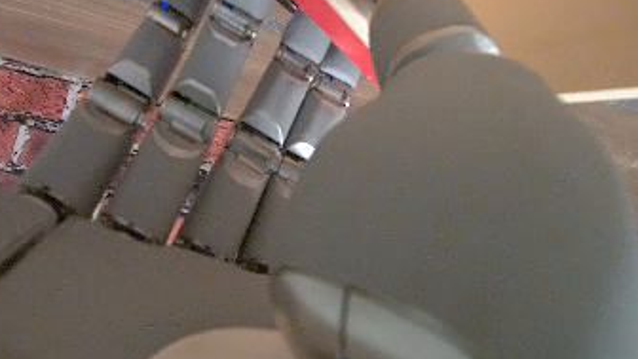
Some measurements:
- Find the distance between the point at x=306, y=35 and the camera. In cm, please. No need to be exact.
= 13
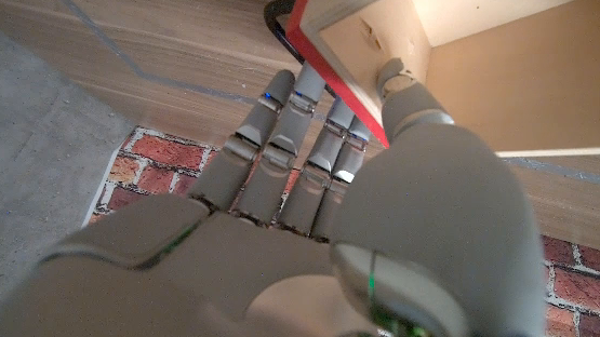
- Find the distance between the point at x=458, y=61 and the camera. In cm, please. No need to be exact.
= 16
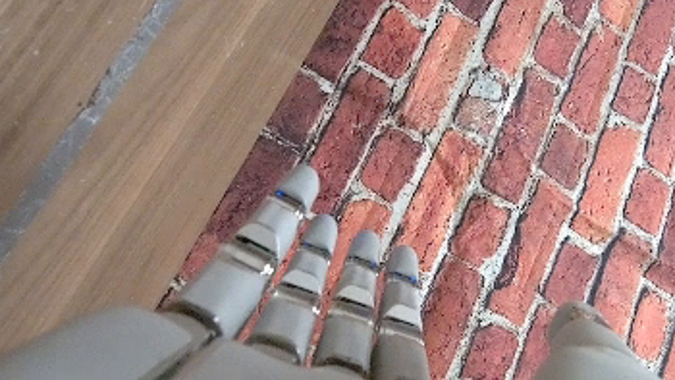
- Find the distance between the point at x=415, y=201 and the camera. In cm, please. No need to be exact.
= 54
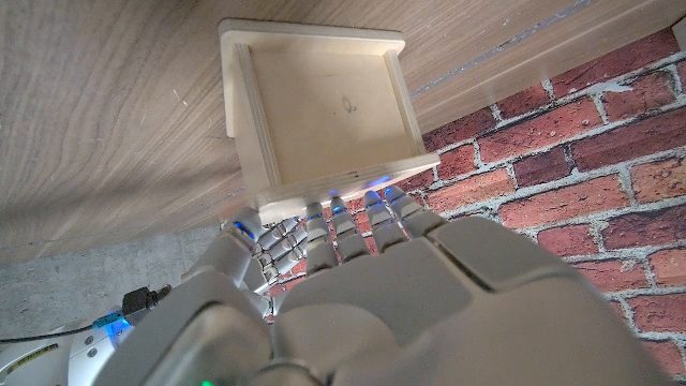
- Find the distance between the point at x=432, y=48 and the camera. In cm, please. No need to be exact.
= 25
